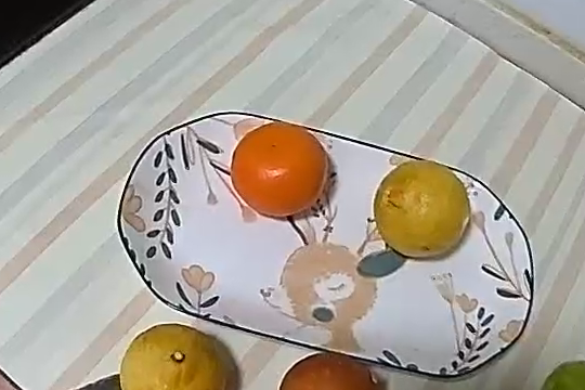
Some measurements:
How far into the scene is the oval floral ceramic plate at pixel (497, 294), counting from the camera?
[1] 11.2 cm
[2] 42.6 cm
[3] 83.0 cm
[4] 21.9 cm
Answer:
[2]
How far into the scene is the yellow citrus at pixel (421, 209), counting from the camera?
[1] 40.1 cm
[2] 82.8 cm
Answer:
[1]
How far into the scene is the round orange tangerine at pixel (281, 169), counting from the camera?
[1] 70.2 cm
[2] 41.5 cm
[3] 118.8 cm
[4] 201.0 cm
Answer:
[2]
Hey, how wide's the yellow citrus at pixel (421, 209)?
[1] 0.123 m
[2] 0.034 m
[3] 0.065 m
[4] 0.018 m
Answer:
[3]
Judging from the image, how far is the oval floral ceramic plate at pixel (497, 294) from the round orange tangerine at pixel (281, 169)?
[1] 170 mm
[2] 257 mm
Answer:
[1]
